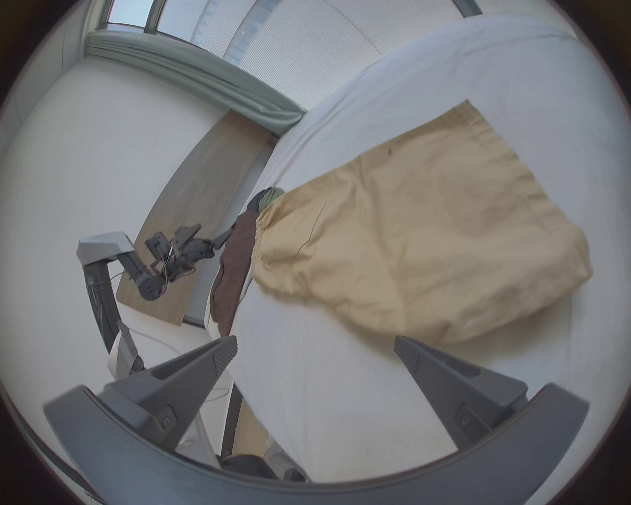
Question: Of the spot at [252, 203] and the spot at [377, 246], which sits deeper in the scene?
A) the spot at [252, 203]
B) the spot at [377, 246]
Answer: A

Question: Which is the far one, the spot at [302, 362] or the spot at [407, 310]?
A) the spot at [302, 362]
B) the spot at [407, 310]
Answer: A

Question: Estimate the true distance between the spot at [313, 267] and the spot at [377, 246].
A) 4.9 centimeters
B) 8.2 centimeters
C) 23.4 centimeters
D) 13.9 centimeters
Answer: B

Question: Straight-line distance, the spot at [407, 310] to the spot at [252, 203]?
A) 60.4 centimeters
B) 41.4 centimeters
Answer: A

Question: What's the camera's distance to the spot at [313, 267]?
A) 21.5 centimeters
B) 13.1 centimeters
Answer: A

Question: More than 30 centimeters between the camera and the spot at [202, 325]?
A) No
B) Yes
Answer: B

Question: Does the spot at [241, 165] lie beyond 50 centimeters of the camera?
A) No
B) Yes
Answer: B

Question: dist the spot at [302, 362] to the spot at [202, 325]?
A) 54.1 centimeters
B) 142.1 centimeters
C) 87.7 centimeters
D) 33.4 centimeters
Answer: C

